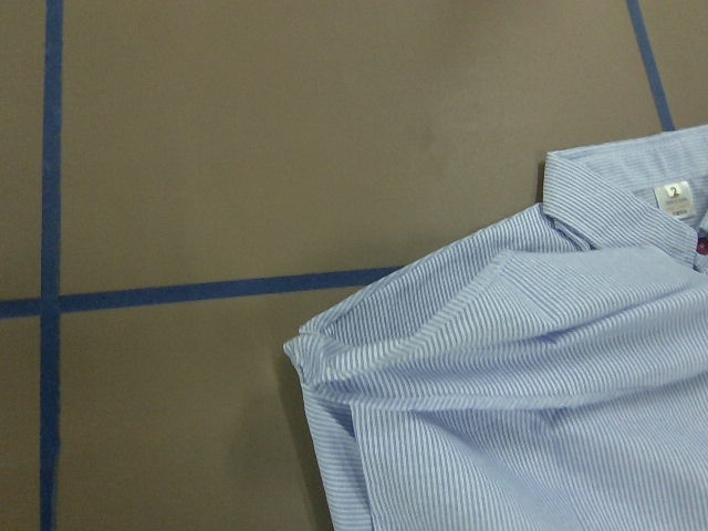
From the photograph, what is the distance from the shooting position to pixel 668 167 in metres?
0.34

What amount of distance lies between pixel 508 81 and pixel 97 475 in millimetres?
338

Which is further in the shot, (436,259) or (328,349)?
(436,259)

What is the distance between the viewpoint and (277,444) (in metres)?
0.28

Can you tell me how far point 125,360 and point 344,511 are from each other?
5.46 inches

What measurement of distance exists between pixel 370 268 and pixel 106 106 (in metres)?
0.18

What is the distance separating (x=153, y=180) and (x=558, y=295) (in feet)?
0.78

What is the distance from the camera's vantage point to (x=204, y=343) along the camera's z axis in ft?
0.92

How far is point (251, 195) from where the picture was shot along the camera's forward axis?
0.30 metres

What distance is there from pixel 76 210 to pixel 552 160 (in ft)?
0.93

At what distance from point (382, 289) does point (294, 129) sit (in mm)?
111

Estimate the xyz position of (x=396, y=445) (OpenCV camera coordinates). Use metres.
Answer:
(0.021, 0.088, 0.256)

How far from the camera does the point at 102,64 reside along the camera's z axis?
0.30 m

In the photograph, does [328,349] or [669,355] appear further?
[669,355]

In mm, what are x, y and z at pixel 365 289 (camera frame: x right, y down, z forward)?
(6, 12, 291)

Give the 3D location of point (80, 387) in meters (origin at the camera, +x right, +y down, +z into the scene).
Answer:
(-0.142, 0.062, 0.266)

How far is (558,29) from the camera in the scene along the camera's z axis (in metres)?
0.36

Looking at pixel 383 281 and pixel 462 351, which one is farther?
pixel 383 281

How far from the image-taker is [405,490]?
0.25 meters

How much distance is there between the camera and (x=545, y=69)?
1.152 feet

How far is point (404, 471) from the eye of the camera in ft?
0.83
